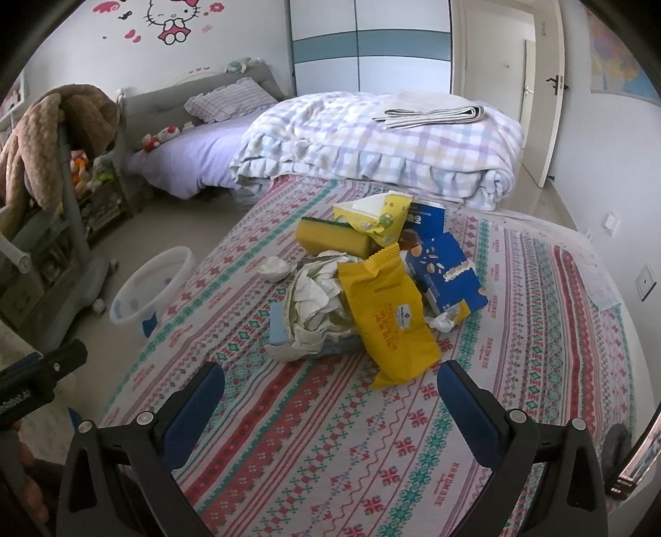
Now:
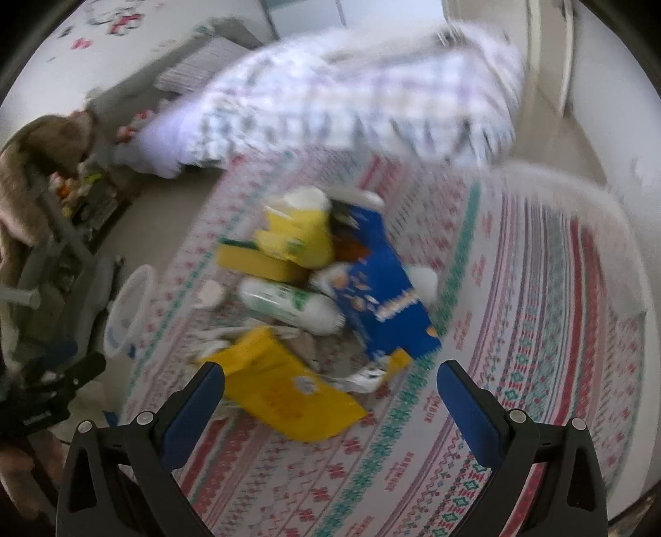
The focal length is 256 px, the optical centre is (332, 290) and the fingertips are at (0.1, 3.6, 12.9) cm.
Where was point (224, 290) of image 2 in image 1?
[288, 264]
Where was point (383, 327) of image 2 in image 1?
[448, 286]
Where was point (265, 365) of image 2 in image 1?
[383, 283]
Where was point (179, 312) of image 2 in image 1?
[227, 283]
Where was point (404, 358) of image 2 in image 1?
[466, 310]
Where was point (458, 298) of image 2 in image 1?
[485, 287]
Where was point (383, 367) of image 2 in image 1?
[454, 313]
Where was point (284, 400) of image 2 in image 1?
[387, 327]
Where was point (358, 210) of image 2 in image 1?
[424, 207]
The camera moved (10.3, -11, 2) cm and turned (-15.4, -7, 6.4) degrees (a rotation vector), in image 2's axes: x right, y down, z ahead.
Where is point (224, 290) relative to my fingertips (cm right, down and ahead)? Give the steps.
Match in image 1: (288, 264)
Lens distortion: small
With the camera's turn undone = (288, 264) rotated by (15.4, 7, -6.4) degrees = (311, 195)
Disparity in y = 195 - 290 = -95 px
Pixels from centre = 195 - 290 = -95 px
Depth = (focal length · move down - pixels from centre · move ahead) / disparity = (256 · (-11) - (-95) · 2) / (-95) = (-2816 - (-190)) / (-95) = -2626 / (-95) = 27.6 cm
Right of the camera ≈ -12.5 cm
Down from the camera ≈ -0.1 cm
From the fingertips = (right, down, depth) - fingertips = (-12.5, -0.1, 27.6) - (0.1, 3.6, 12.9) = (-12.6, -3.7, 14.7) cm
Between the fingers? no
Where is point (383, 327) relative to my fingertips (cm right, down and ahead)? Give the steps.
Match in image 1: (448, 286)
Lens distortion: small
With the camera's turn undone = (448, 286) rotated by (15.4, 7, -6.4) degrees = (490, 196)
Disparity in y = 196 - 327 = -131 px
Pixels from centre = 196 - 290 = -94 px
Depth = (focal length · move down - pixels from centre · move ahead) / disparity = (256 · (-11) - (-94) · 2) / (-131) = (-2816 - (-188)) / (-131) = -2628 / (-131) = 20.1 cm
Right of the camera = (x - centre x) · depth / focal length = (383 - 332) · 20.1 / 256 = 4.0 cm
Down from the camera = (y - centre y) · depth / focal length = (327 - 290) · 20.1 / 256 = 2.9 cm
From the fingertips = (right, down, depth) - fingertips = (4.0, 2.9, 20.1) - (0.1, 3.6, 12.9) = (3.9, -0.7, 7.2) cm
Between the fingers? no
